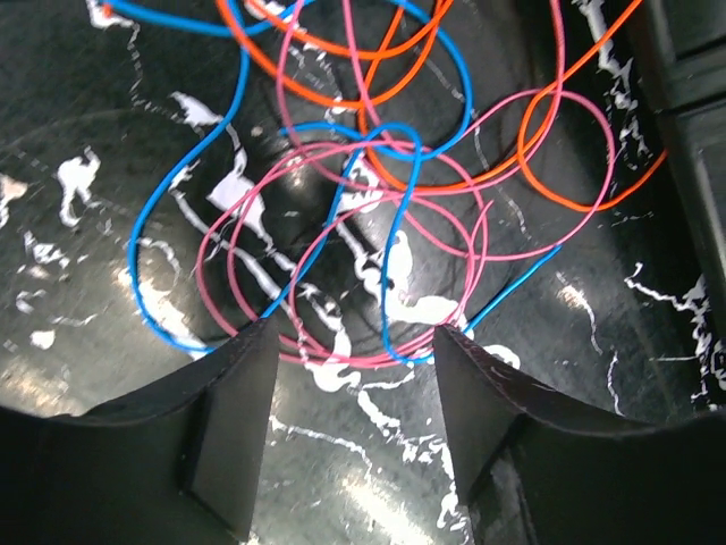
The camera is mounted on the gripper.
The spot at <626, 399> farther than the spot at <69, 162> by? No need to be exact.
Answer: approximately 10 centimetres
I'd like the distance from the camera to the spot at <633, 111>. No need to be exact.
Answer: approximately 18 centimetres
Say how far the spot at <626, 399> is from the spot at <69, 162>. No need to be exact.
Answer: approximately 26 centimetres
The spot at <250, 489> is less than 6 centimetres from camera, true? Answer yes or no.
Answer: no
Could you estimate how far the spot at <625, 461> is from the camera? No need to be exact.
Answer: approximately 5 centimetres
Guess how far the spot at <362, 153> is from the lens. No need to be exact.
Answer: approximately 15 centimetres
is the spot at <656, 191> closer than 40 centimetres to the camera
Answer yes or no.
Answer: yes
